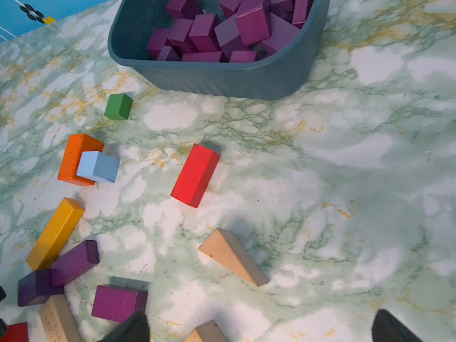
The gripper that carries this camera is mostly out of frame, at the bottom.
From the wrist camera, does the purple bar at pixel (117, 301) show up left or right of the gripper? left
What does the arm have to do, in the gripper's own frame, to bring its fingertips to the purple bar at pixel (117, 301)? left by 140 mm; down by 111 mm; forward by 100 mm
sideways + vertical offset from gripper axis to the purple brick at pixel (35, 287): left by 252 mm; down by 121 mm
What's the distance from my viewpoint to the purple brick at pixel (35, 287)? 264 mm
